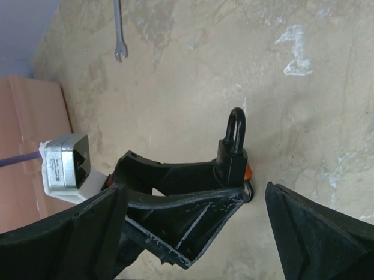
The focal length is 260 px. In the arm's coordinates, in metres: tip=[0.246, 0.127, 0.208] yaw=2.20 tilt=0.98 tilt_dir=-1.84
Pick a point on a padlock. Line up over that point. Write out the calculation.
Padlock: pixel (233, 151)
Spot straight below the gripper: (317, 149)
Gap right in the picture ≈ -0.039 m
Gap up in the picture ≈ 0.005 m
Picture right, in the arm's axes = (cos(yaw), sin(yaw)) = (cos(2.20), sin(2.20)) = (-0.589, 0.808)
Picture up, in the arm's axes = (-sin(yaw), cos(yaw)) = (-0.808, -0.589)
Move = gap right × picture right + gap up × picture up = -0.039 × (-0.589, 0.808) + 0.005 × (-0.808, -0.589) = (0.019, -0.034) m
Goal = tip + move = (0.246, 0.127) + (0.019, -0.034) = (0.265, 0.093) m
Distance to move = √(0.019² + (-0.034)²) = 0.039 m
Lined up to begin with (within 0.02 m)? 0.039 ≥ 0.02, so no
